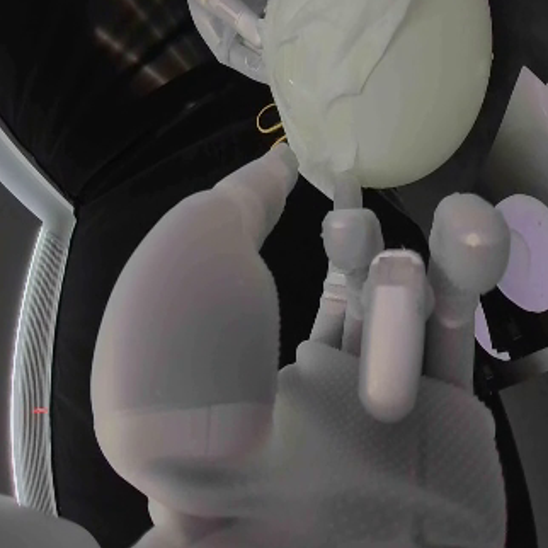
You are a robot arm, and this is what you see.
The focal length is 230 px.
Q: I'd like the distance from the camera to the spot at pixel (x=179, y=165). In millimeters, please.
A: around 1075 millimeters
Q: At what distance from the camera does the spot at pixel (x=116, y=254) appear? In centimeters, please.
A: around 103.9 centimeters
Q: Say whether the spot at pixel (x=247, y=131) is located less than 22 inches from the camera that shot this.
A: no
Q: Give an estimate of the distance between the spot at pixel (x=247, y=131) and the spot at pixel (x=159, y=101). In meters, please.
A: around 0.567 meters
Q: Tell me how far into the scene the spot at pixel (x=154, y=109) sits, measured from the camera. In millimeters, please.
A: around 1074 millimeters
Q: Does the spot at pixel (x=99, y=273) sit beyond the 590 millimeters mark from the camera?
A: yes
